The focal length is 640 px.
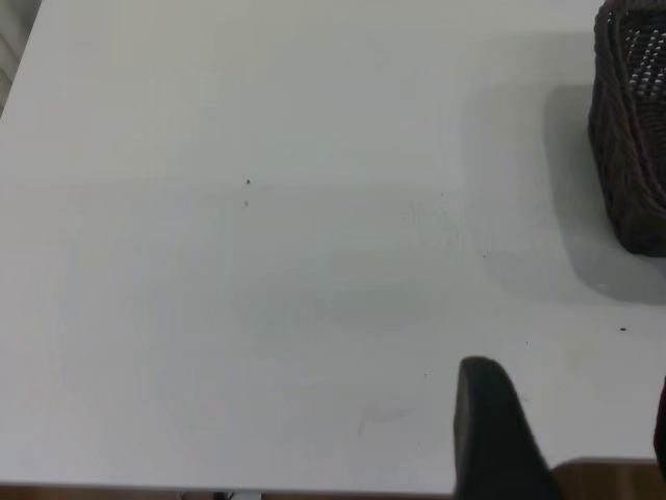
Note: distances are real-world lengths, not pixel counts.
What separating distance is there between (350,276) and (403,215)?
6.7cm

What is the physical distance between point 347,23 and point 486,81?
0.454 feet

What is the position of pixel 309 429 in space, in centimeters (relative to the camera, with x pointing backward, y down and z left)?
(-41.9, 11.3, 2.0)

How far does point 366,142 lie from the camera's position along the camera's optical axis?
52.5 centimetres

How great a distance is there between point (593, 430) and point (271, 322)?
0.227 metres

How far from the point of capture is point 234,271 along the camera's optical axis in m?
0.471

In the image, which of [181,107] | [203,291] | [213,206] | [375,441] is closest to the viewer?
[375,441]

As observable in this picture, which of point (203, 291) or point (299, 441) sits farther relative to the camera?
point (203, 291)

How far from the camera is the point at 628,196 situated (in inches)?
16.22

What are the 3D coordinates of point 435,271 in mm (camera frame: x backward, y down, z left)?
(-471, 10, -71)

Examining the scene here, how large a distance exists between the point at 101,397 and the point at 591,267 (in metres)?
0.358

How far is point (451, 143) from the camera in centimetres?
52.5

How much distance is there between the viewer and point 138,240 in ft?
1.586

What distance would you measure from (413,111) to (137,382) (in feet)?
1.005

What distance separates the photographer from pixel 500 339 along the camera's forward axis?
0.447 meters

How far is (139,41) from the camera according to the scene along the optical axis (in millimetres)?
574

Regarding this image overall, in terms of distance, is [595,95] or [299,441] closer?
[299,441]

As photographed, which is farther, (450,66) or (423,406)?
(450,66)

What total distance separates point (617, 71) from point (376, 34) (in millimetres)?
225

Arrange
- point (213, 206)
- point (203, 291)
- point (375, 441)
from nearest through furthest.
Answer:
point (375, 441), point (203, 291), point (213, 206)

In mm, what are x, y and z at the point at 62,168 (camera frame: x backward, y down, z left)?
(-514, -72, 221)

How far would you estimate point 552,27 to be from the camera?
58.3 cm

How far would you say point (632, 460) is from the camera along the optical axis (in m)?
0.407
